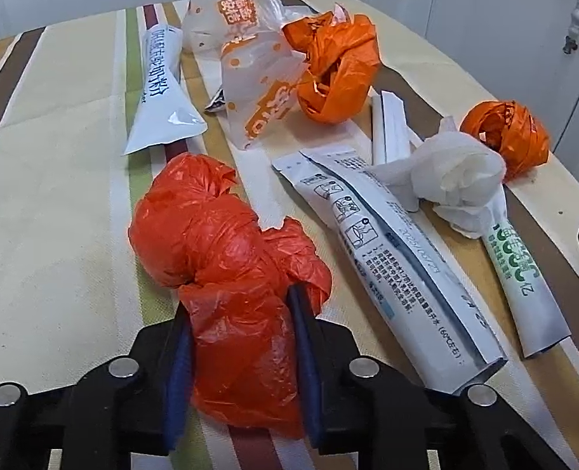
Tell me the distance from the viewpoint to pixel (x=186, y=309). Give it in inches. 4.1in
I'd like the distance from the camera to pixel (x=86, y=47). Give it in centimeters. 29.1cm
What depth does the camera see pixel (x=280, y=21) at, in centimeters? 25.2cm
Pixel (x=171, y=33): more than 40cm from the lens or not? No
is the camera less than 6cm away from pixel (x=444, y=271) No
